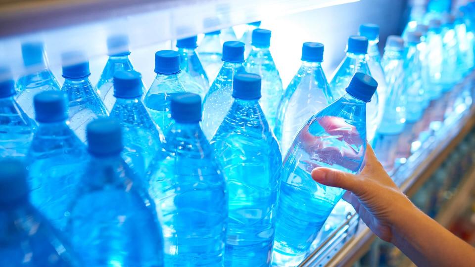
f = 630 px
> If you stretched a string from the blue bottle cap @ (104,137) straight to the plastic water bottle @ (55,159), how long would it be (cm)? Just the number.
9.9
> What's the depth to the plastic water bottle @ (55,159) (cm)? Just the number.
58.9
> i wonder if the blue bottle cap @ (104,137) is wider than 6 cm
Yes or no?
no
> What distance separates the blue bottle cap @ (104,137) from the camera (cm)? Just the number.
51.5
